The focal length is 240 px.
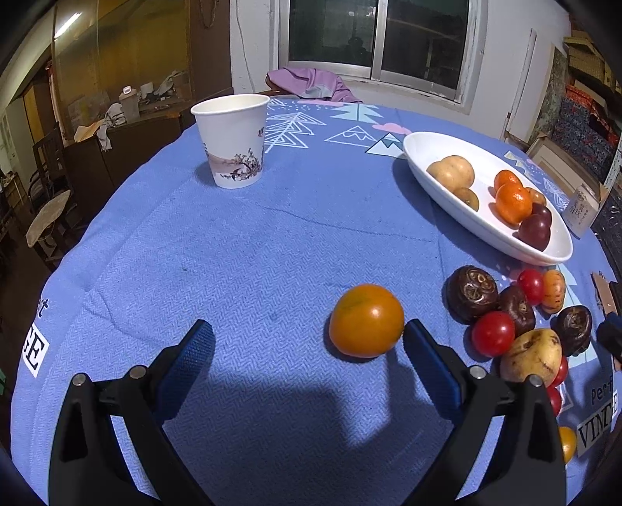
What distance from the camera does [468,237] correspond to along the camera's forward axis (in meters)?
0.188

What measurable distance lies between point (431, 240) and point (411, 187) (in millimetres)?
83

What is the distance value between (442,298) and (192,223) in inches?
7.93

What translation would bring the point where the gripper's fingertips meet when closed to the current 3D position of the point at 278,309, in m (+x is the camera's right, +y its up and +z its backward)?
(-0.017, 0.004, -0.008)

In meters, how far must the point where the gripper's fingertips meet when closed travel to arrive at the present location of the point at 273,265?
0.047

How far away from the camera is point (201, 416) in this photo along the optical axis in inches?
3.64

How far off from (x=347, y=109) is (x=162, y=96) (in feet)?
3.969

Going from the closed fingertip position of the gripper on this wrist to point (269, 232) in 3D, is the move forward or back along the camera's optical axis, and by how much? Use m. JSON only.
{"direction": "forward", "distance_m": 0.050}

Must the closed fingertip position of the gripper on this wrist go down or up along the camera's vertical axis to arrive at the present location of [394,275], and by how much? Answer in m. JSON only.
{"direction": "up", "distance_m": 0.022}

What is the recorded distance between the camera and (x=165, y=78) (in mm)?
875

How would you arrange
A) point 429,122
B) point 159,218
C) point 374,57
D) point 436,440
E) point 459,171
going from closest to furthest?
point 436,440, point 159,218, point 459,171, point 429,122, point 374,57

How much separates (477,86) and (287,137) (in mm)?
1381

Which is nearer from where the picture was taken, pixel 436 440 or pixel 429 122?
pixel 436 440

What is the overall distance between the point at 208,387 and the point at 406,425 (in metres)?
0.105

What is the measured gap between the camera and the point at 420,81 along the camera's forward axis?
100.5 cm

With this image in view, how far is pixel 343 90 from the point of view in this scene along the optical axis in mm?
833

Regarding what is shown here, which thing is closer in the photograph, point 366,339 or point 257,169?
point 366,339

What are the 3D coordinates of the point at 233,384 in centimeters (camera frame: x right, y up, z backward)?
(-3.8, -6.6, -10.7)

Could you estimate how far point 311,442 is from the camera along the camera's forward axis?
89 mm

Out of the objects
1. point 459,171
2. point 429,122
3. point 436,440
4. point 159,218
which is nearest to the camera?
point 436,440

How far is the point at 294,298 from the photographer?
0.144 m

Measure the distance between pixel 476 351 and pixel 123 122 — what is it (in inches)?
53.24

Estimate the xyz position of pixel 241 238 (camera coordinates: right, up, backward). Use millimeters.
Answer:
(-49, 14, -175)

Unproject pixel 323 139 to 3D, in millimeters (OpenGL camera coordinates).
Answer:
(23, 166, -310)

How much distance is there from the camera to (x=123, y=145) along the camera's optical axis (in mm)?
785

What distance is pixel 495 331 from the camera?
10.4 centimetres

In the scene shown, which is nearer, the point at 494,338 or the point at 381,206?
the point at 494,338
